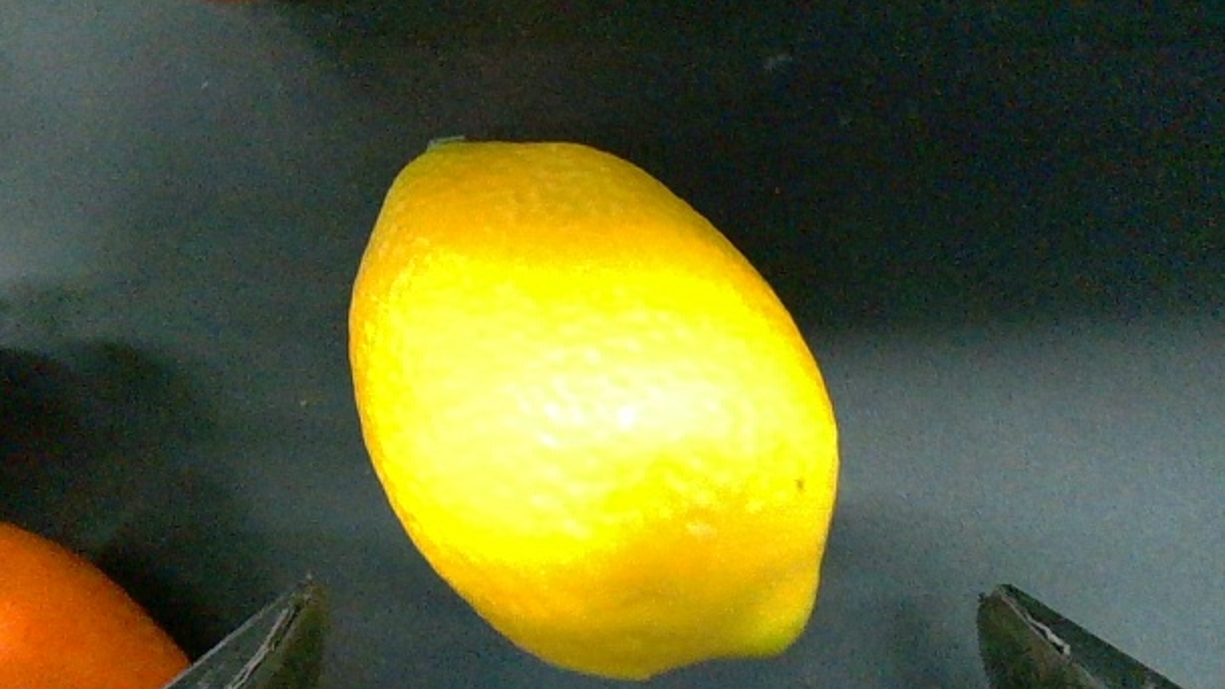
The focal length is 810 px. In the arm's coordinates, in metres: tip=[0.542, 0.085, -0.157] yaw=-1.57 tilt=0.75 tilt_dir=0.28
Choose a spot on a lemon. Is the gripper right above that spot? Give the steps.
Lemon: at (591, 405)
Going straight down, the gripper lands at: (643, 614)
Gap right in the image ~ -0.003 m
Gap up in the image ~ 0.023 m
Image right, in the arm's axes = (cos(yaw), sin(yaw)) = (cos(-1.57), sin(-1.57)) = (0.001, -1.000)
Image up, in the arm's axes = (-sin(yaw), cos(yaw)) = (1.000, 0.001)
Move = gap right * image right + gap up * image up = -0.003 * (0.001, -1.000) + 0.023 * (1.000, 0.001) = (0.023, 0.003) m
New position = tip + move = (0.542, 0.085) + (0.023, 0.003) = (0.565, 0.088) m
Length of the move = sqrt(0.023**2 + 0.003**2) = 0.023 m
Lined up (within 0.02 m)? 0.023 >= 0.02, so no
